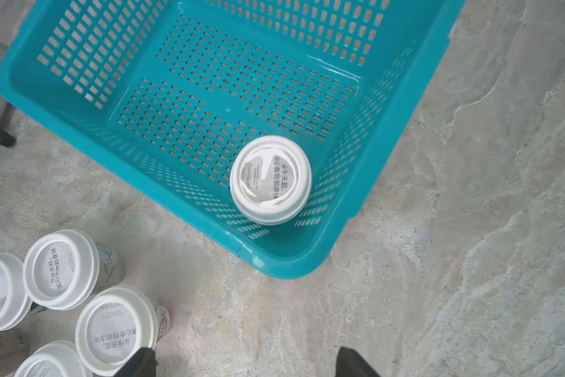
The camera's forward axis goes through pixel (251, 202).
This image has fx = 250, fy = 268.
Tell me the x, y, z offset in m from the gripper's fingertips to the yogurt cup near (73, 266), along camera axes x right, y down, z forward. (-0.166, -0.003, 0.145)
